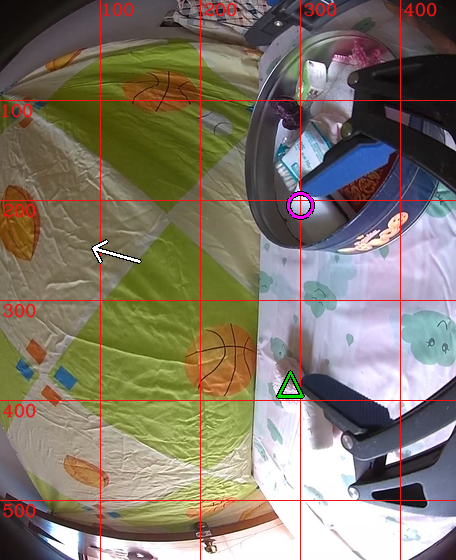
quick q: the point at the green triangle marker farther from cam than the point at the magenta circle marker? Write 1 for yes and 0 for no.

1

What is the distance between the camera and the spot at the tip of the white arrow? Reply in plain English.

10.5 inches from the camera.

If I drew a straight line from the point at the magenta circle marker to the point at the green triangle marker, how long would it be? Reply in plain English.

Estimated: 8.6 inches.

